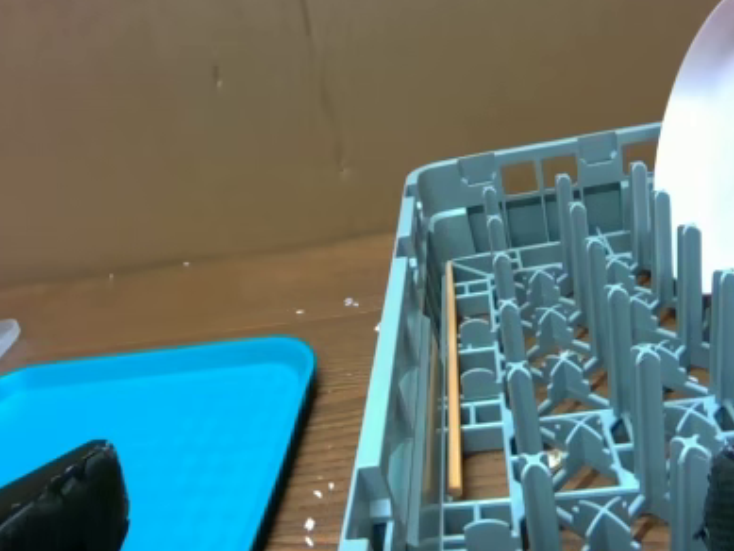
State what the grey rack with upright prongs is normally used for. It is normally used to hold washed dishes while they drain and dry.
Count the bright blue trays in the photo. There is one bright blue tray.
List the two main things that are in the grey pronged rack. Thin wooden stick, white plate-like object
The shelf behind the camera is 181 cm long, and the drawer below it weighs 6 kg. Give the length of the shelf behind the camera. 181 cm
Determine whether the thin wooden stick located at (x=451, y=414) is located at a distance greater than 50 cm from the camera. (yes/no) No
